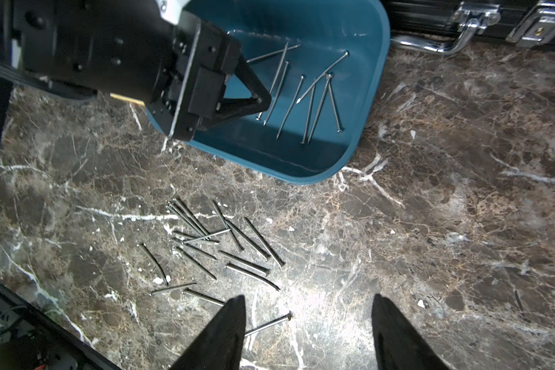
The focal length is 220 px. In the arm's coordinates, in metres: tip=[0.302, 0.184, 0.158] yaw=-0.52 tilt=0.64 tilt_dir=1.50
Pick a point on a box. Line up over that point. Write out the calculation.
Box: pixel (367, 101)
Spot straight below the gripper: (348, 246)
Gap right in the picture ≈ 0.025 m
Gap up in the picture ≈ 0.117 m
Picture right, in the arm's axes = (cos(yaw), sin(yaw)) = (cos(-0.52), sin(-0.52)) = (0.868, -0.497)
Picture up, in the arm's axes = (-sin(yaw), cos(yaw)) = (0.497, 0.868)
Move = gap right · picture right + gap up · picture up = 0.025 · (0.868, -0.497) + 0.117 · (0.497, 0.868) = (0.080, 0.089) m
Target = tip + move = (0.302, 0.184) + (0.080, 0.089) = (0.382, 0.273) m
Distance to move = √(0.080² + 0.089²) = 0.120 m
Lined up to begin with (within 0.02 m)? 0.120 ≥ 0.02, so no
